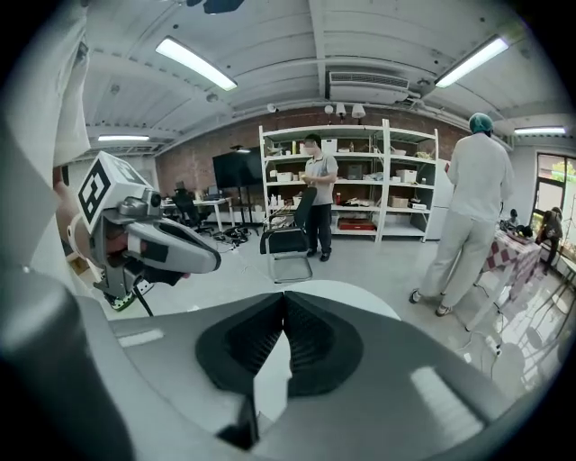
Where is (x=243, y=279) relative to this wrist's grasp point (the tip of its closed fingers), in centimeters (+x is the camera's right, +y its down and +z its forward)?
(-59.1, 68.4, 164.8)

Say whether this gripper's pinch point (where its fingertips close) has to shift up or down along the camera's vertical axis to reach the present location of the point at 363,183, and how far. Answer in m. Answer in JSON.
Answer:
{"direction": "up", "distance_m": 0.896}

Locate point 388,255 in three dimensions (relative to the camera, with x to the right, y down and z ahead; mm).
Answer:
(1731, 502, 1993)

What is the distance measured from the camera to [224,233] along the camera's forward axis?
2.961 meters

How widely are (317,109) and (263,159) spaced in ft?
6.262

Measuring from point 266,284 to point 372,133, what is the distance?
3470 mm

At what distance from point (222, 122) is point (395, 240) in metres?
5.204

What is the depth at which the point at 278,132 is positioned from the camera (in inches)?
96.32

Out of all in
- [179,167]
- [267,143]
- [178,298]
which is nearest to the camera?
[178,298]

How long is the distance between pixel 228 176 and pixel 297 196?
1.716m

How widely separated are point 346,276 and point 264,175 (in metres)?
2.357

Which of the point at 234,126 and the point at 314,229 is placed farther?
the point at 234,126

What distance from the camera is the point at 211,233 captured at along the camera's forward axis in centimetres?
310.2

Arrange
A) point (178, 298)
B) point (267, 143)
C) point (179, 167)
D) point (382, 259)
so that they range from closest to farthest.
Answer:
1. point (178, 298)
2. point (382, 259)
3. point (267, 143)
4. point (179, 167)

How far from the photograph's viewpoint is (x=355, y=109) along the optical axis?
7.128 feet

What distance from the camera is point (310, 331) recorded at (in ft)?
0.239

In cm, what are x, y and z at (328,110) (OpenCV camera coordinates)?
(90.0, -248.5, 234.3)

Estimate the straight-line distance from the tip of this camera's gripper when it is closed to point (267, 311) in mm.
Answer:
24

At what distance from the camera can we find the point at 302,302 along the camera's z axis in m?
0.086

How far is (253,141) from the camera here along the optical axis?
3117mm

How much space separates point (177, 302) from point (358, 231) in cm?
328.0

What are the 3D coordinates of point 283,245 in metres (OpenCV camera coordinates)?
(-0.035, 0.217, 1.511)

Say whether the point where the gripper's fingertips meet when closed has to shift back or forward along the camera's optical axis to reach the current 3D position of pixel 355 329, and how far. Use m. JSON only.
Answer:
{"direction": "back", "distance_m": 0.054}

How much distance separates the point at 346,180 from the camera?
2.479 metres

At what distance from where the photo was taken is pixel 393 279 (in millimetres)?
1477

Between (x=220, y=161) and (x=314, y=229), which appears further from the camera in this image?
(x=220, y=161)

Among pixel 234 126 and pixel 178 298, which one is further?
pixel 234 126
